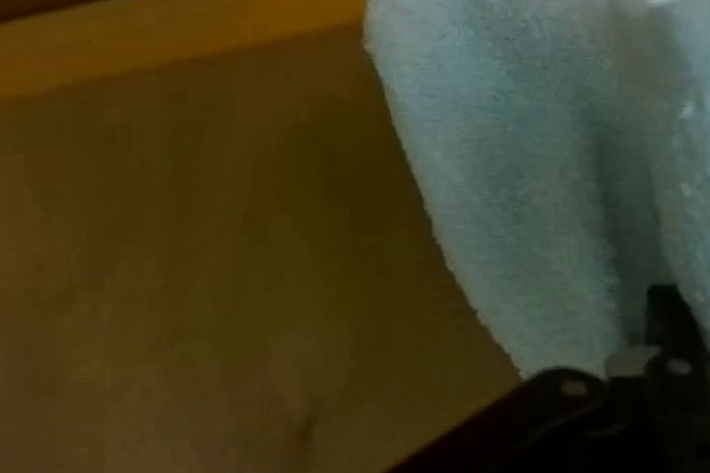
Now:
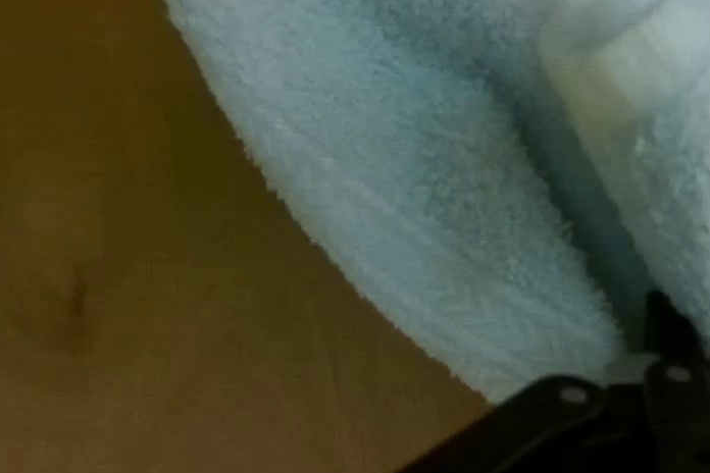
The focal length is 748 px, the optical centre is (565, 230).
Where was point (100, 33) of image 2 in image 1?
[388, 201]
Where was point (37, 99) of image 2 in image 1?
[318, 245]
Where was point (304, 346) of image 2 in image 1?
out of view
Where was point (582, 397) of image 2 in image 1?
on the gripper
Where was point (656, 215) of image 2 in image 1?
moved
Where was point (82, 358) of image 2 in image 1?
out of view
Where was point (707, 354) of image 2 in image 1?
on the gripper
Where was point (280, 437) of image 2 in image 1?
out of view
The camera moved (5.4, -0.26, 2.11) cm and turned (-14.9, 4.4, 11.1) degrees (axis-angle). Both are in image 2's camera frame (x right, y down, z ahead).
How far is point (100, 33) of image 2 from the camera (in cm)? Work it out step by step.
Same point in image 1: (388, 201)
Lens distortion: small
Corrected for the turn = (388, 201) rotated by (14.9, -4.4, -11.1) degrees = (296, 41)
Parallax in x = 296 − 100 = 196 px
Pixels from centre = 296 − 565 = -269 px
Depth = (focal length × move right − pixels from centre × move ahead) ÷ parallax = (748 × 5.4 − (-269) × 2.11) ÷ 196 = (4039.2 − (-567.59)) ÷ 196 = 4606.79 ÷ 196 = 23.5 cm
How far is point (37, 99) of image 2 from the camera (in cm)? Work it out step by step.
Same point in image 1: (318, 245)
Lens distortion: small
Corrected for the turn = (318, 245) rotated by (14.9, -4.4, -11.1) degrees = (235, 102)
Parallax in x = 235 − 37 = 198 px
Pixels from centre = 235 − 565 = -330 px
Depth = (focal length × move right − pixels from centre × move ahead) ÷ parallax = (748 × 5.4 − (-330) × 2.11) ÷ 198 = (4039.2 − (-696.3)) ÷ 198 = 4735.5 ÷ 198 = 23.9 cm
